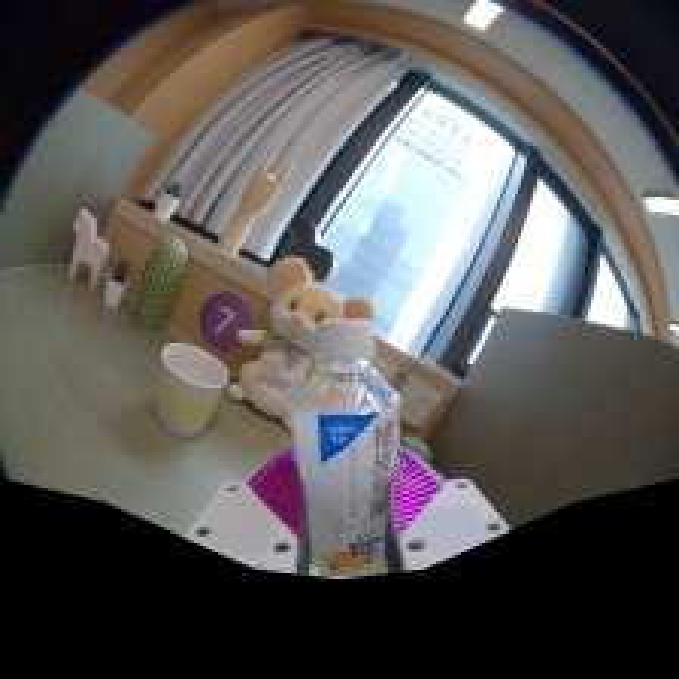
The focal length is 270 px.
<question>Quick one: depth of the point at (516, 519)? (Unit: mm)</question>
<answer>208 millimeters</answer>
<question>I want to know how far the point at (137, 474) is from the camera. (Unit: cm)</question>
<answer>17.1 centimeters</answer>
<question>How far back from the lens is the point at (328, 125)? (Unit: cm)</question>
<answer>73.5 centimeters</answer>
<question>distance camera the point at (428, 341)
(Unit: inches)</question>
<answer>46.5 inches</answer>
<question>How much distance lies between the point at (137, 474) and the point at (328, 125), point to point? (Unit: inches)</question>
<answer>42.7 inches</answer>
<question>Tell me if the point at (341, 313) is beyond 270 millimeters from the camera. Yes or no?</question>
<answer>yes</answer>
